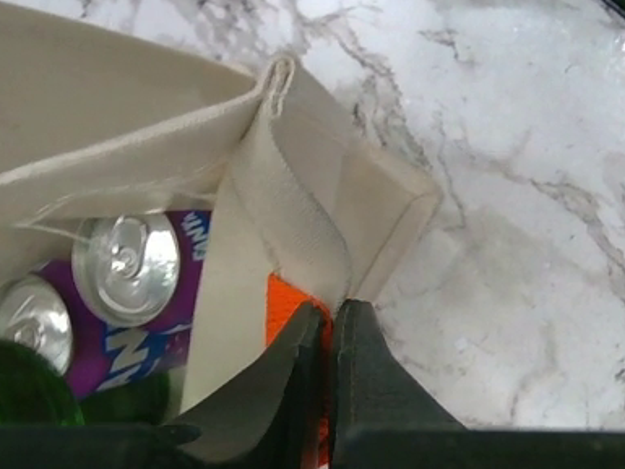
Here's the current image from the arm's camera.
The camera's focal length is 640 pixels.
sensor-to-spot at pixel (317, 223) distance - 17.4 centimetres
shallower of the spot at pixel (77, 442) and the spot at pixel (142, 372) - the spot at pixel (77, 442)
the spot at pixel (206, 413) z distance from camera - 8.5 centimetres
depth reading for the spot at pixel (414, 403) - 8.6 centimetres
distance the spot at pixel (77, 442) to the spot at pixel (206, 413) - 5.2 centimetres
the spot at pixel (120, 455) distance from viewpoint - 3.3 centimetres
camera depth of the spot at pixel (502, 351) - 30.8 centimetres
line length the spot at pixel (317, 223) to the spot at pixel (414, 403) - 9.3 centimetres
